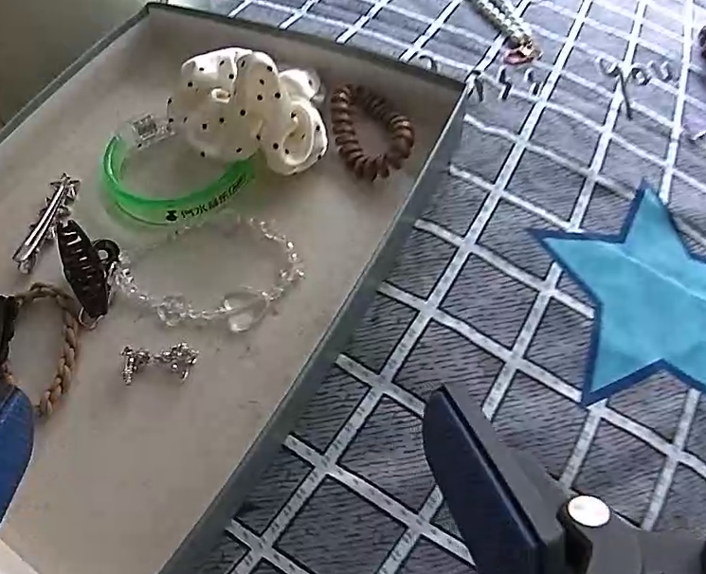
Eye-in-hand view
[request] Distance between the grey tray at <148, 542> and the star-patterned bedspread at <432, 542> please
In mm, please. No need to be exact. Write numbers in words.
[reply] one hundred five millimetres
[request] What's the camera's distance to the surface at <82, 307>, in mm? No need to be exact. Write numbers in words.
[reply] two hundred thirty-seven millimetres
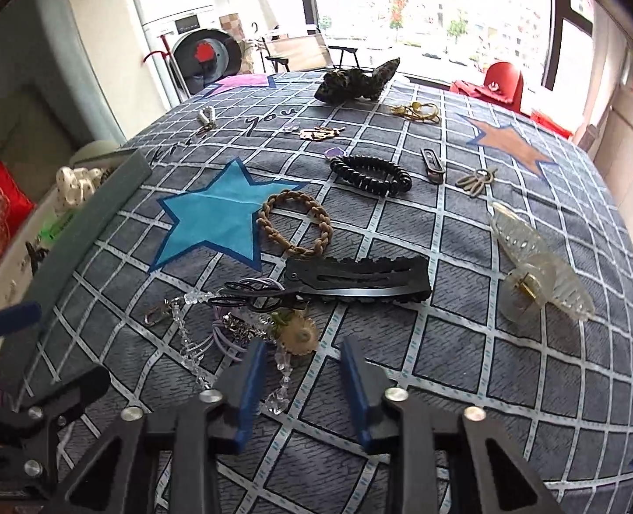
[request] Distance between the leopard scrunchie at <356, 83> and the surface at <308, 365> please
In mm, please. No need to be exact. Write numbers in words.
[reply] three hundred twenty-three millimetres
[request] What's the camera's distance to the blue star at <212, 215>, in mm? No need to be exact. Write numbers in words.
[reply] one hundred ninety-six millimetres
